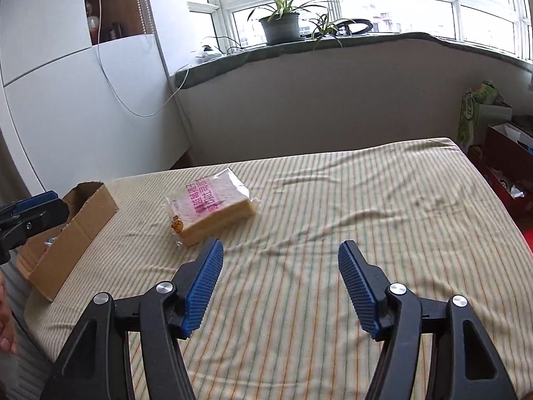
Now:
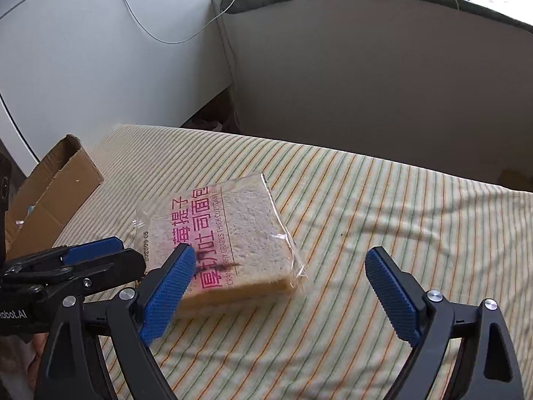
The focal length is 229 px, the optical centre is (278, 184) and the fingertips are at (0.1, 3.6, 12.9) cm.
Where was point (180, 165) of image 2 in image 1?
[177, 187]
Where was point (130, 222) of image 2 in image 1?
[151, 220]
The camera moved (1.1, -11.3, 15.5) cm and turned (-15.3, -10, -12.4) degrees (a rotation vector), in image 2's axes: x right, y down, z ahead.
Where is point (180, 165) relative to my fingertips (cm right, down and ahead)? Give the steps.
Same point in image 1: (177, 187)
Lens distortion: small
With the camera's turn undone = (177, 187) rotated by (15.3, 10, 12.4) degrees = (227, 109)
Disparity in y = 109 - 165 = -56 px
Pixels from centre = 109 - 184 = -75 px
Depth = (focal length × move down - pixels from centre × move ahead) / disparity = (229 × (-11.3) - (-75) × 15.5) / (-56) = (-2587.7 - (-1162.5)) / (-56) = -1425.2 / (-56) = 25.4 cm
Right of the camera ≈ -11.7 cm
Down from the camera ≈ -2.3 cm
Offset = (right, down, depth) - fingertips = (-11.7, -2.3, 25.4) - (0.1, 3.6, 12.9) = (-11.8, -5.9, 12.5) cm
Between the fingers? no
